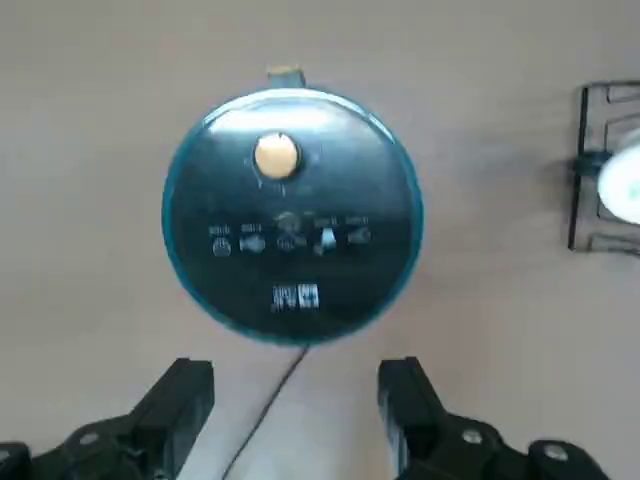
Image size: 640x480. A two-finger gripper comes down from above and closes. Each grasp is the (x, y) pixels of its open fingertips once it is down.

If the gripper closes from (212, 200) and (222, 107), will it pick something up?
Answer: No

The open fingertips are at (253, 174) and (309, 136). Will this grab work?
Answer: Yes

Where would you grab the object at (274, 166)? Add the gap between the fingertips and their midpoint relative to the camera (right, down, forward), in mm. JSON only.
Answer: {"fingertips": [[272, 192], [287, 121]], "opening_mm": 53, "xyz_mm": [-32, -65, 292]}

